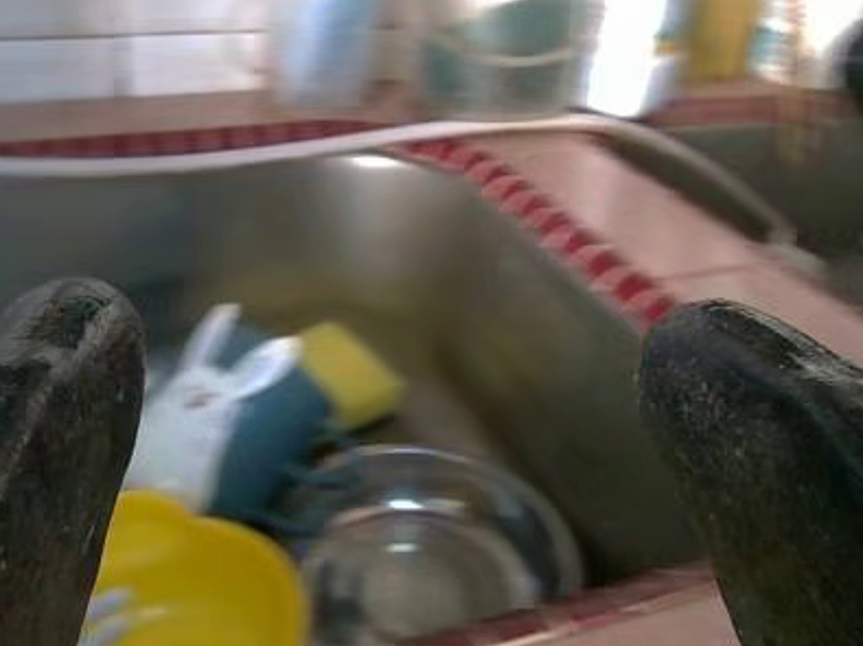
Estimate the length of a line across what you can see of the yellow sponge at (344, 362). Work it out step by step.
Real size ≈ 6.7 cm
Endpoints: (322, 324), (378, 418)
Size in the image = √((378 - 322)² + (418 - 324)²) = 109 px
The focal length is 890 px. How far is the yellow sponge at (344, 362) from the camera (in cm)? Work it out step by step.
Distance = focal length · real size / size in the image = 890 · 6.7 / 109 = 54.7 cm
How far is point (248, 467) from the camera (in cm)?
40.2
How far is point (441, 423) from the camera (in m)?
0.50
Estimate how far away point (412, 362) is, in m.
0.53
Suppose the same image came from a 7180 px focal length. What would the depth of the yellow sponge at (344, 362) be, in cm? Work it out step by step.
Distance = focal length · real size / size in the image = 7180 · 6.7 / 109 = 441.3 cm
